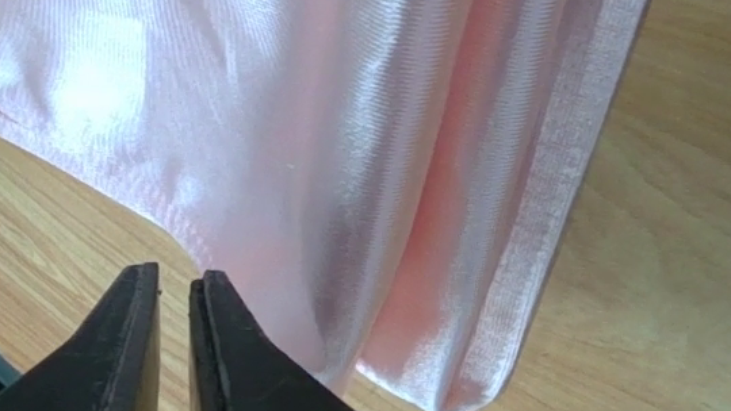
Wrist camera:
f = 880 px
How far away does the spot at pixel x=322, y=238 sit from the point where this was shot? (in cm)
Around 18.2 centimetres.
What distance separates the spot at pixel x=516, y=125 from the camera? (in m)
Around 0.144 metres.
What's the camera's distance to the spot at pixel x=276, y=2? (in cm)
Around 15.8 centimetres.
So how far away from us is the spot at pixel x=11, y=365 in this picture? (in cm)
Around 31.8 centimetres.
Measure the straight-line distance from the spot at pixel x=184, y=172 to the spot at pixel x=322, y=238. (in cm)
Around 3.8 centimetres.
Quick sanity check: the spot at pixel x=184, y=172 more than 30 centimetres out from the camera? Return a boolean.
False
